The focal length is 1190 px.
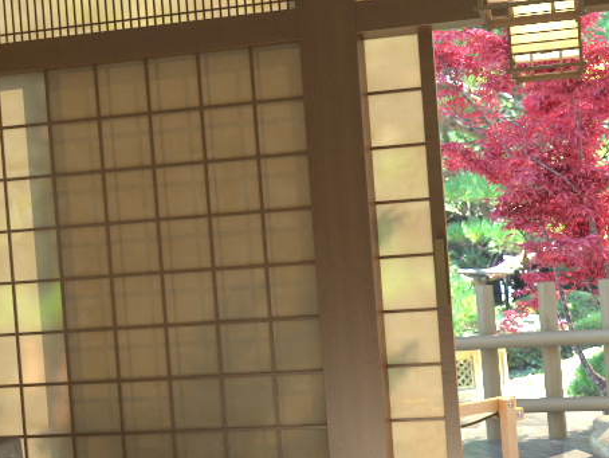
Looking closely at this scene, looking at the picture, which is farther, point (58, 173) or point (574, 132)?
point (574, 132)

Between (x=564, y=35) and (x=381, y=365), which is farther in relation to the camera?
(x=381, y=365)

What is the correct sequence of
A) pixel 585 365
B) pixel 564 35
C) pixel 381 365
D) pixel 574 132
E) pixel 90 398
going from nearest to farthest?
1. pixel 564 35
2. pixel 381 365
3. pixel 90 398
4. pixel 574 132
5. pixel 585 365

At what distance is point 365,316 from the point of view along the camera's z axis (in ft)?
17.3

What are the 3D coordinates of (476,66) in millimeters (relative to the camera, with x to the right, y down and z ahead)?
(1312, -1235, 9104)

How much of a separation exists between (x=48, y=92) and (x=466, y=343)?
343 centimetres

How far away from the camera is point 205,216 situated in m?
5.52

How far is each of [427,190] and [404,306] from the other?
0.54m

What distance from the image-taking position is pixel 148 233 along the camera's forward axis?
5597mm

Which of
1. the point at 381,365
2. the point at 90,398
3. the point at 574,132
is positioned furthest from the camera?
the point at 574,132

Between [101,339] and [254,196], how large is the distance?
3.33ft

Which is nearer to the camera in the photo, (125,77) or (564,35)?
(564,35)

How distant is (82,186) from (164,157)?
433mm

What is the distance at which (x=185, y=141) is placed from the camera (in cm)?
555

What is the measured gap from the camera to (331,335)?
209 inches

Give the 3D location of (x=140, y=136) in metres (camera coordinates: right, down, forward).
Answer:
(-0.77, -0.43, 5.60)

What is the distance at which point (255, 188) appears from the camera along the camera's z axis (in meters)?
5.47

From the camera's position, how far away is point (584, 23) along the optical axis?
725 cm

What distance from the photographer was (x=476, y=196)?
37.4 feet

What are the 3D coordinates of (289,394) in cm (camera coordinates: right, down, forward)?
(-7, 76, 545)

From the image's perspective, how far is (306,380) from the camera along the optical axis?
5433mm

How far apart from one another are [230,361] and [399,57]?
5.25 feet

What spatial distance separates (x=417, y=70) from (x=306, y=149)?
2.02 feet
